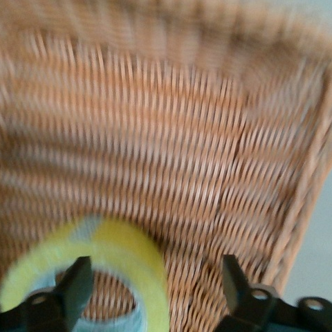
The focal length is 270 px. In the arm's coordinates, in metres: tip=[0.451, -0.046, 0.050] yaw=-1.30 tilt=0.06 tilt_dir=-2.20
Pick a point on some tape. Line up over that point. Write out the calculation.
Tape: pixel (128, 251)
Going straight down, the gripper lands at: (157, 234)
Error right in the image ~ -0.018 m
Error up in the image ~ 0.007 m, after correcting for the viewing angle (in raw pixels, the point is below the landing spot)
Image right, in the arm's axes = (cos(yaw), sin(yaw)) = (cos(-1.30), sin(-1.30)) = (0.267, -0.964)
Image up, in the arm's axes = (-sin(yaw), cos(yaw)) = (0.964, 0.267)
Move = error right * image right + error up * image up = -0.018 * (0.267, -0.964) + 0.007 * (0.964, 0.267) = (0.002, 0.019) m
New position = tip + move = (0.451, -0.046) + (0.002, 0.019) = (0.453, -0.027) m
Length of the move = sqrt(0.002**2 + 0.019**2) = 0.019 m
Lined up already (within 0.02 m)? 0.019 < 0.02, so yes
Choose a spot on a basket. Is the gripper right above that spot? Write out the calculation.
Basket: pixel (193, 139)
Going straight down, the gripper lands at: (157, 234)
Error right in the image ~ 0.028 m
Error up in the image ~ 0.073 m
Image right, in the arm's axes = (cos(yaw), sin(yaw)) = (cos(-1.30), sin(-1.30)) = (0.267, -0.964)
Image up, in the arm's axes = (-sin(yaw), cos(yaw)) = (0.964, 0.267)
Move = error right * image right + error up * image up = 0.028 * (0.267, -0.964) + 0.073 * (0.964, 0.267) = (0.078, -0.008) m
New position = tip + move = (0.451, -0.046) + (0.078, -0.008) = (0.529, -0.054) m
Length of the move = sqrt(0.078**2 + (-0.008)**2) = 0.078 m
Lined up (within 0.02 m)? 0.078 >= 0.02, so no
